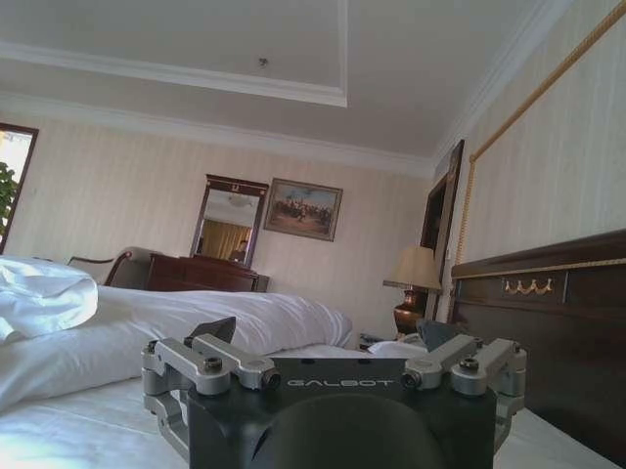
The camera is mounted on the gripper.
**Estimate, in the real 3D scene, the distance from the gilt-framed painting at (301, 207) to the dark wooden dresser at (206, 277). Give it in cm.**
My estimate is 128 centimeters.

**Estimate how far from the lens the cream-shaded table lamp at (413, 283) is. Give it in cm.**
The camera is 270 centimeters from the cream-shaded table lamp at (413, 283).

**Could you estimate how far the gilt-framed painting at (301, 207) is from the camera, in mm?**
4298 millimeters from the camera.

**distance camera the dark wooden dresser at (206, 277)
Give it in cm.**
Approximately 382 centimeters.

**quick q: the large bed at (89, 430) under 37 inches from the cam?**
Yes

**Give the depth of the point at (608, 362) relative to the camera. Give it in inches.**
Looks like 37 inches.

